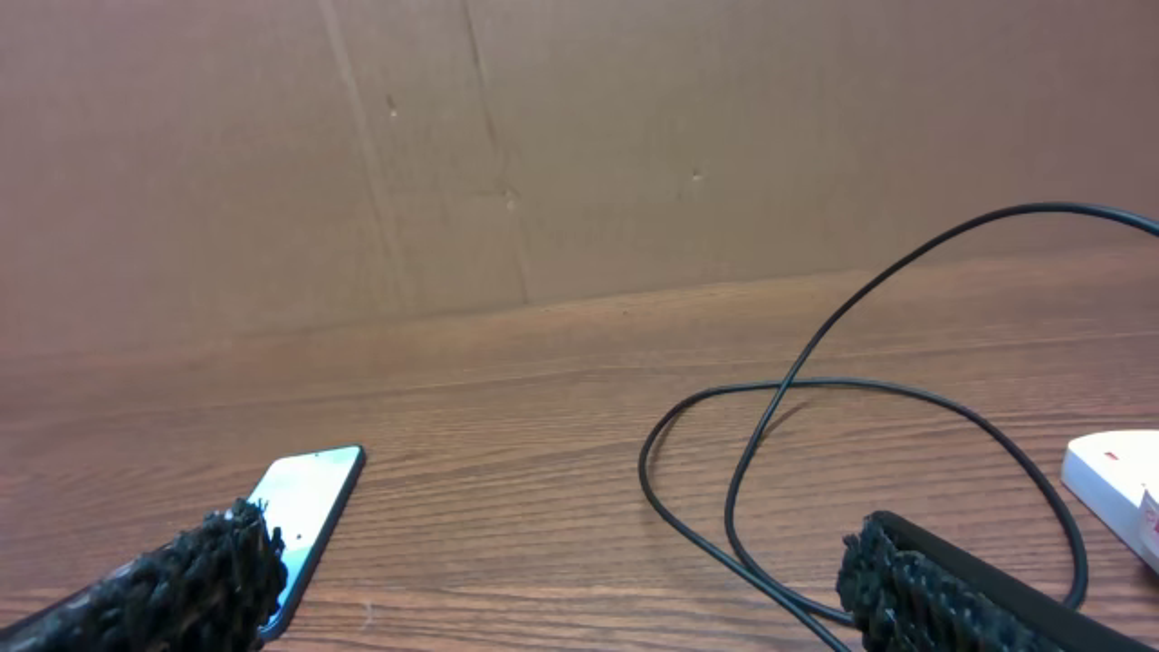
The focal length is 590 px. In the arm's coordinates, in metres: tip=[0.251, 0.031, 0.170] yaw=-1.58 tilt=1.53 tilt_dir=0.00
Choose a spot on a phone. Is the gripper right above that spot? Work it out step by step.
Phone: at (303, 489)
Spot straight below the gripper: below the image
Error right in the image ~ -0.226 m
Error up in the image ~ 0.243 m
Image right, in the arm's axes = (cos(yaw), sin(yaw)) = (cos(-1.58), sin(-1.58)) = (-0.009, -1.000)
Image up, in the arm's axes = (-sin(yaw), cos(yaw)) = (1.000, -0.009)
Move = error right * image right + error up * image up = -0.226 * (-0.009, -1.000) + 0.243 * (1.000, -0.009) = (0.245, 0.224) m
New position = tip + move = (0.251, 0.031) + (0.245, 0.224) = (0.496, 0.255) m
Length of the move = sqrt(0.245**2 + 0.224**2) = 0.332 m
Lined up (within 0.02 m)? 0.332 >= 0.02, so no
